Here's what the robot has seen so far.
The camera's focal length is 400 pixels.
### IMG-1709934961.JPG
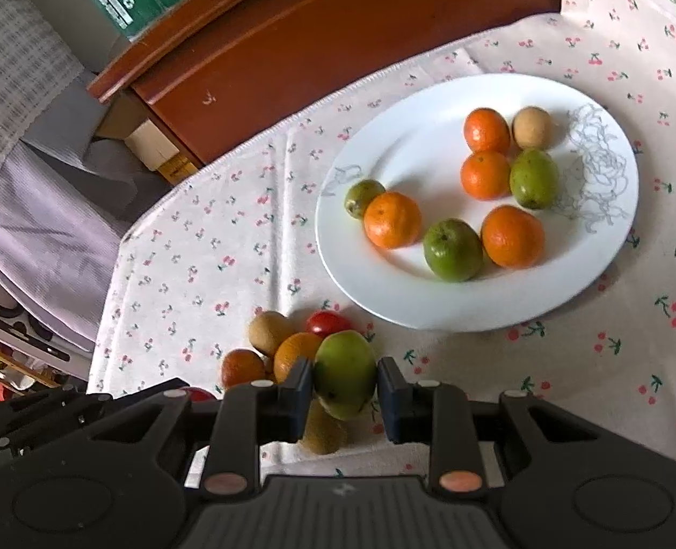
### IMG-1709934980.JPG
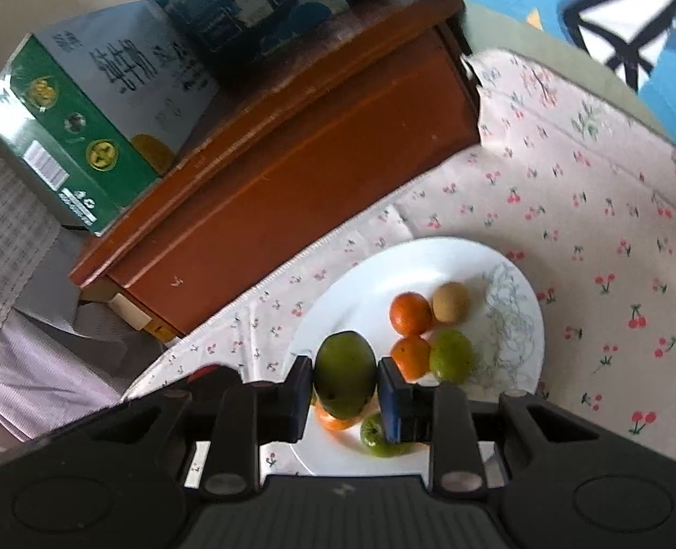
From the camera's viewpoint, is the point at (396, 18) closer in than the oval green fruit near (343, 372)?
no
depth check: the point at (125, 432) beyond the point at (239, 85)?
no
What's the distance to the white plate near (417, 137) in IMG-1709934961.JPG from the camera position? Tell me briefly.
27.4 centimetres or so.
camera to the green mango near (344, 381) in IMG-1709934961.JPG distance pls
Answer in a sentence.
It's roughly 13.3 centimetres from the lens.
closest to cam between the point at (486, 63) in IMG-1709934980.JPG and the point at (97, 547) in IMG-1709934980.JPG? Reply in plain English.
The point at (97, 547) in IMG-1709934980.JPG, by the look of it.
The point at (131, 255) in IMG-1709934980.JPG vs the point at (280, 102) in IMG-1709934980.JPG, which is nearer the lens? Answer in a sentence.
The point at (280, 102) in IMG-1709934980.JPG is closest.
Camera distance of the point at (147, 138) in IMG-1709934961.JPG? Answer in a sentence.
That's 51.4 centimetres.
